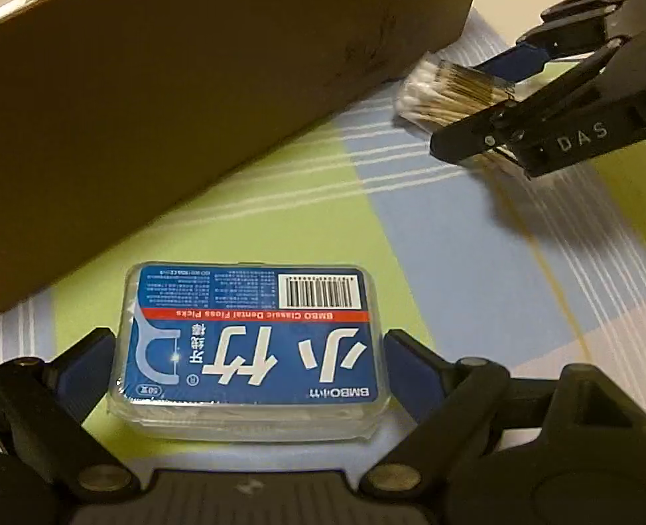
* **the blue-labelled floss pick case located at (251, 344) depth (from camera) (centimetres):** 14.3
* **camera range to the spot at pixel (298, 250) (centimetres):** 21.3
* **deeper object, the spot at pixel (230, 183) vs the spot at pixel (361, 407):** spot at pixel (230, 183)
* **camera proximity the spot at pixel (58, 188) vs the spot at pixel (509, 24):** spot at pixel (58, 188)
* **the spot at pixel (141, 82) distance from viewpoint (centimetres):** 14.7
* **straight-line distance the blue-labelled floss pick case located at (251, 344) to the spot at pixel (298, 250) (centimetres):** 7.7
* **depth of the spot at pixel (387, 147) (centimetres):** 24.9
